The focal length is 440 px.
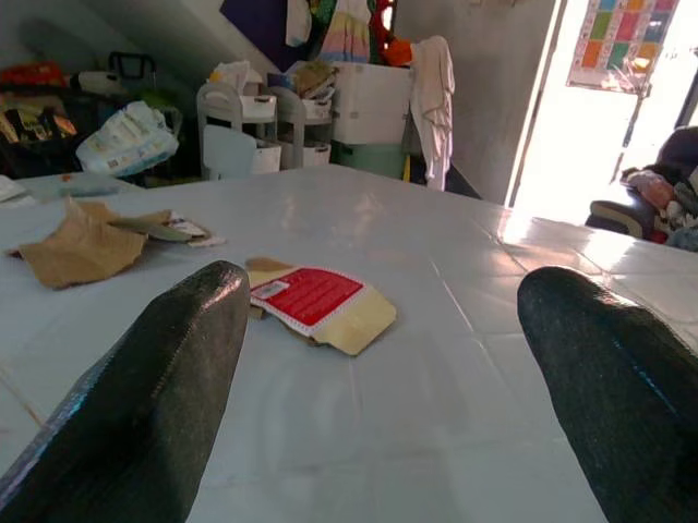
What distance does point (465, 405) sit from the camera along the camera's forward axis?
28.0cm

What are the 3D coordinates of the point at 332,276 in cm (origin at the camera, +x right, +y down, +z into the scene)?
(-1.5, 1.9, 39.8)

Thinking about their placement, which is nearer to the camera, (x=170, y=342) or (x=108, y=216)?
(x=170, y=342)

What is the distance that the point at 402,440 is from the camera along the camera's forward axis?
0.812 feet

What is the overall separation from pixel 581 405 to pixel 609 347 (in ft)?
0.048

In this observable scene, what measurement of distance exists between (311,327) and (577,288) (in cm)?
25.1

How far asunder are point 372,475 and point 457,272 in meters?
0.302

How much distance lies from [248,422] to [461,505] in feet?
0.392

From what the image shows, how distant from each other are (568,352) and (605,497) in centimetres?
2.4

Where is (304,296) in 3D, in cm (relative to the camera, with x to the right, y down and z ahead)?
(-3.6, 3.5, 36.2)

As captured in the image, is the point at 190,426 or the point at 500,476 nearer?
the point at 190,426

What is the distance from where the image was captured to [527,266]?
21.00 inches

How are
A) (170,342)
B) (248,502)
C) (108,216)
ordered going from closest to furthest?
(170,342) < (248,502) < (108,216)

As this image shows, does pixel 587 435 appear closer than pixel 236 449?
Yes

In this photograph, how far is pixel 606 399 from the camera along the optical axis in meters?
0.072

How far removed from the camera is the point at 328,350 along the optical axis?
319mm

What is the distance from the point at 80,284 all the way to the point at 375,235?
334mm

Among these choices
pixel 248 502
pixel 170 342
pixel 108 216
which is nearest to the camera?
pixel 170 342

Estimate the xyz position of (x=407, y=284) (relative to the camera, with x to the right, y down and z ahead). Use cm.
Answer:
(5.8, 3.0, 44.3)

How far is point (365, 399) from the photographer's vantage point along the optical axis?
0.276 metres

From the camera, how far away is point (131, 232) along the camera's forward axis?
0.418m

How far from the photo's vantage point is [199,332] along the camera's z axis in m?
0.072

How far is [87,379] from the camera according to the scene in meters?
0.064
